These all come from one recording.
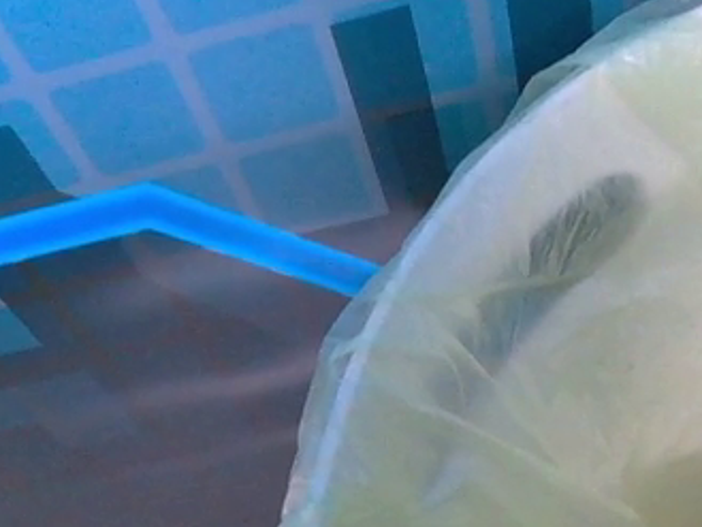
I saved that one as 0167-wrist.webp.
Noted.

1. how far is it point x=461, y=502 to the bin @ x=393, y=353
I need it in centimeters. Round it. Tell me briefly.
It's about 4 cm.
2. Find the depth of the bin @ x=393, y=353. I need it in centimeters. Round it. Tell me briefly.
14 cm, roughly.
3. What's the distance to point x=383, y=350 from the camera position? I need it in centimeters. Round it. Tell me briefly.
Roughly 14 cm from the viewpoint.
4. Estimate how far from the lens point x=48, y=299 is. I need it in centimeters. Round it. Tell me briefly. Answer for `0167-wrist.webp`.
Its depth is about 27 cm.
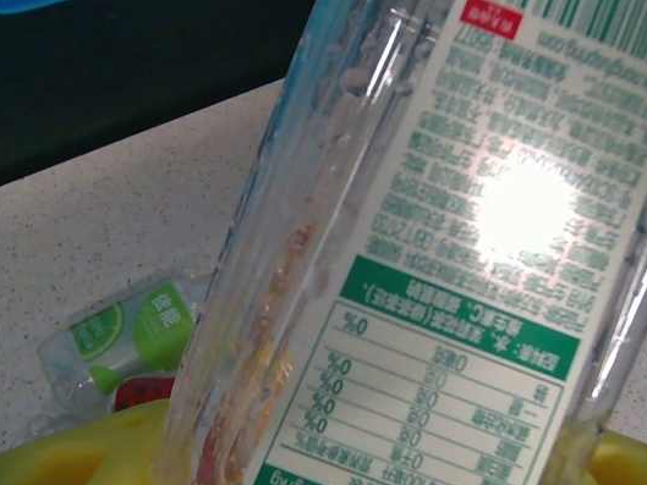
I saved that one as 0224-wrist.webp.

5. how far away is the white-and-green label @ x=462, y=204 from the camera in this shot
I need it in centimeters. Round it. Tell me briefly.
Close to 5 cm.
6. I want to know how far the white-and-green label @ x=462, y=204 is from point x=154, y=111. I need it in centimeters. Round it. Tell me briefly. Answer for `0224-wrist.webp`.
About 54 cm, straight-line.
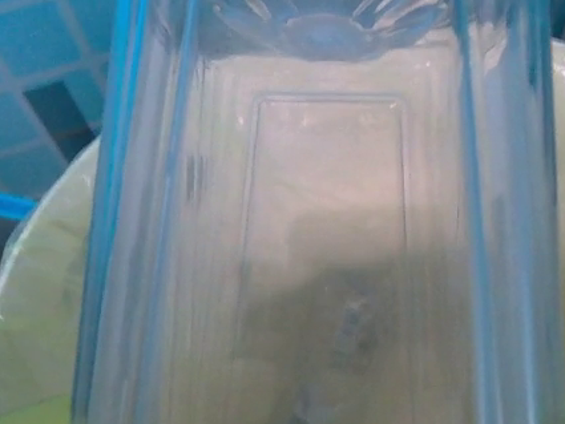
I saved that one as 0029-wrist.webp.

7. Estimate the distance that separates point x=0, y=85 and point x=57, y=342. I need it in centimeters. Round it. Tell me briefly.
I'd say 13 cm.
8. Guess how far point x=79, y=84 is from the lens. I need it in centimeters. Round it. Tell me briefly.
About 25 cm from the camera.
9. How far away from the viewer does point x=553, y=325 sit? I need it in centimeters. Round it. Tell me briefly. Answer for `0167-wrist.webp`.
Approximately 18 cm.
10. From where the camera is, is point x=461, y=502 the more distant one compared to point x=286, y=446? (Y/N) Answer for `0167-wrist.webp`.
N
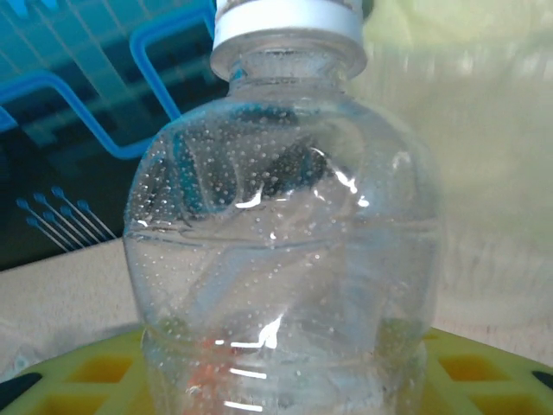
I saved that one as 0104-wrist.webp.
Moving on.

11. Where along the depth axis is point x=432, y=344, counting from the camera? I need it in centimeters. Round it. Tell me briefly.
Approximately 7 cm.
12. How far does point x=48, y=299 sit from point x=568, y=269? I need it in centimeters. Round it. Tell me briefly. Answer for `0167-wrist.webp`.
roughly 17 cm
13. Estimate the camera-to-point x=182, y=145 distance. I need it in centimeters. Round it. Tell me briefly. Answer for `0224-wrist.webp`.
51 cm, roughly.
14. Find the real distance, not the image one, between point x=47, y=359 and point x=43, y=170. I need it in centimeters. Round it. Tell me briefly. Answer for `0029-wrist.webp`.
13 cm or so.
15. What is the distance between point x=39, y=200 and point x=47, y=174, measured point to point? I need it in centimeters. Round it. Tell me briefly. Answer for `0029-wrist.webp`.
2 cm
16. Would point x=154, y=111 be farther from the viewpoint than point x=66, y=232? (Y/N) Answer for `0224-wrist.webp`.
Y
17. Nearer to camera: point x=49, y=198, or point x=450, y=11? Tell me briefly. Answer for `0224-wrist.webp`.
Point x=450, y=11 is nearer the lens.
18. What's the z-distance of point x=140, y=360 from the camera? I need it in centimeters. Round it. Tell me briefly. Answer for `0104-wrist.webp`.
That's 7 cm.
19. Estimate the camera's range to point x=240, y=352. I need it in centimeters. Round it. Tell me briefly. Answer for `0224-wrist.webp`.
6 cm or so.
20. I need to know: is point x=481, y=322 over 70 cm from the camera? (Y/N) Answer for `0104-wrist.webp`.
N
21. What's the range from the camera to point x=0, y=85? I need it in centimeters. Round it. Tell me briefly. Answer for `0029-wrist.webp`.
Depth: 24 cm.
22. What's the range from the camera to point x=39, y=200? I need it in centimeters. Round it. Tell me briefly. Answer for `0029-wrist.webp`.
Approximately 30 cm.
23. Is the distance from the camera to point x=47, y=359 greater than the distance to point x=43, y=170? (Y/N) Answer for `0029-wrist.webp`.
N
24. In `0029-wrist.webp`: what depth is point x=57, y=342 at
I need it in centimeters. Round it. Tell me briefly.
Its depth is about 19 cm.
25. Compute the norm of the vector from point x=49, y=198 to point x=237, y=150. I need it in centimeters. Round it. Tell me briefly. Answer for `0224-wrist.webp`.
That's roughly 19 cm.
